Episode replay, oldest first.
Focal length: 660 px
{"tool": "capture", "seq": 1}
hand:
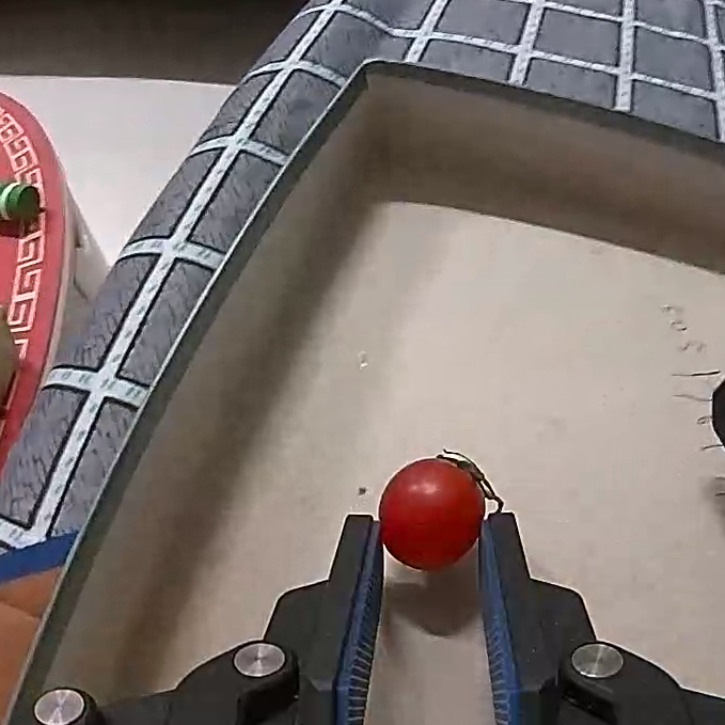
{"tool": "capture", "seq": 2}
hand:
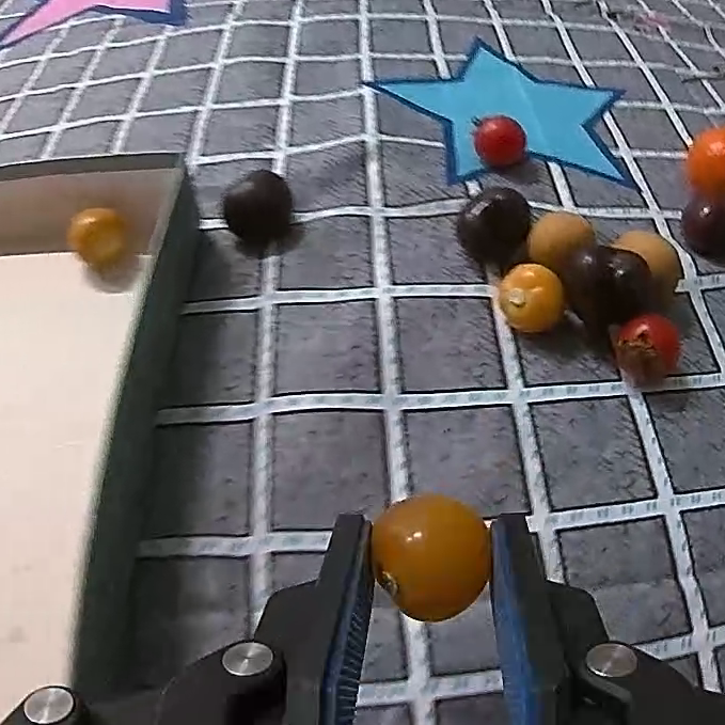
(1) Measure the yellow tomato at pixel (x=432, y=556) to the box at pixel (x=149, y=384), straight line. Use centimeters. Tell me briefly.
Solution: ~10.7 centimetres
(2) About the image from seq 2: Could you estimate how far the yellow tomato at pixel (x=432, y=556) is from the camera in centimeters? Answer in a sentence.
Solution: The depth is 11.0 centimetres.
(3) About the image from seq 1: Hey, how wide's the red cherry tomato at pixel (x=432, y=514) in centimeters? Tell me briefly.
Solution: roughly 2.4 centimetres
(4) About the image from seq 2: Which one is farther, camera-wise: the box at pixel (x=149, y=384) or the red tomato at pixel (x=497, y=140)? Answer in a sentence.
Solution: That's the red tomato.
